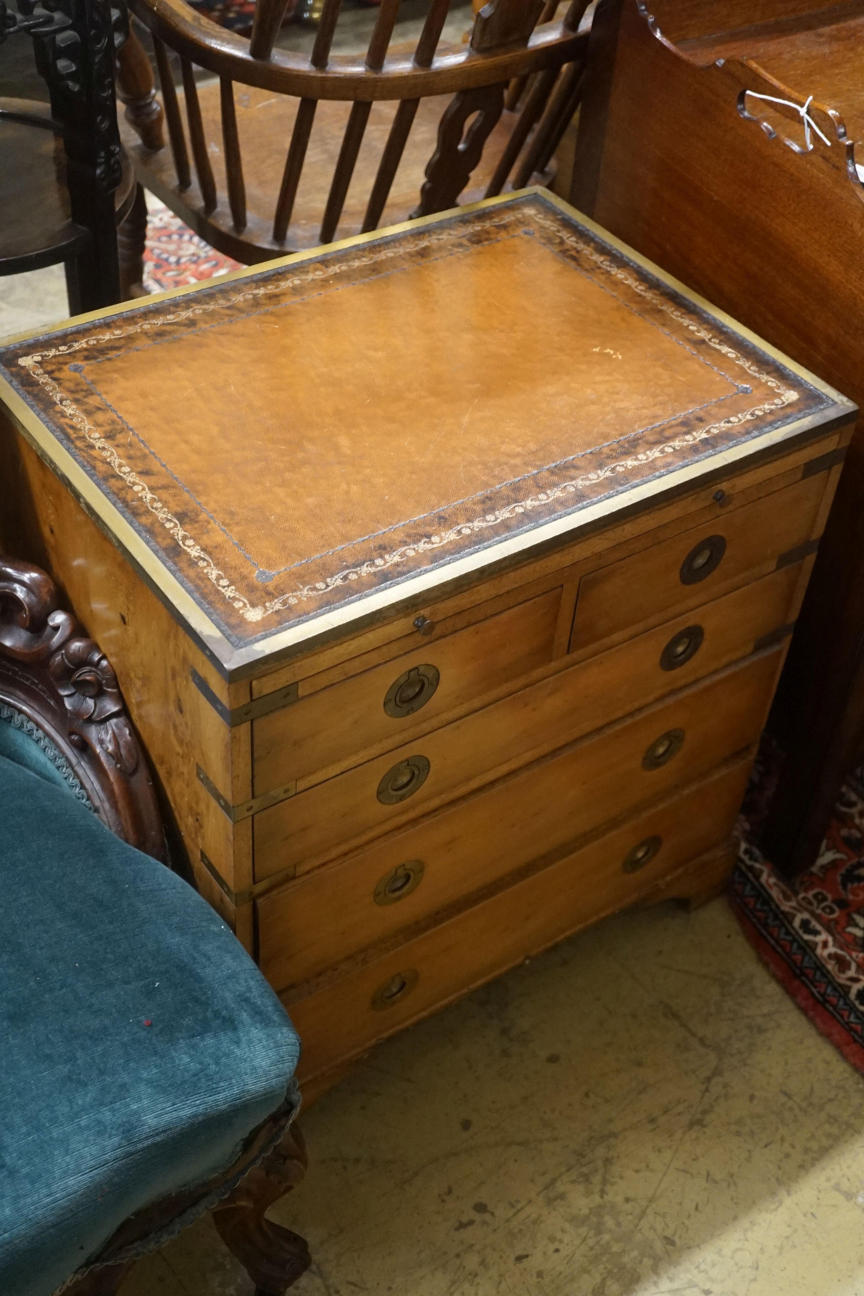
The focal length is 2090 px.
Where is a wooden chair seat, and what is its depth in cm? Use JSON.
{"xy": [315, 178], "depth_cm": 235.5}
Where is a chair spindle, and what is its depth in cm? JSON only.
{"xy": [232, 154], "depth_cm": 211.8}
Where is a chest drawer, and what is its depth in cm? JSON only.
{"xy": [518, 727], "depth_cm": 184.4}
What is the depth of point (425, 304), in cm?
189.6
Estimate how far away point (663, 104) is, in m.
1.973
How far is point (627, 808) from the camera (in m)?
2.051
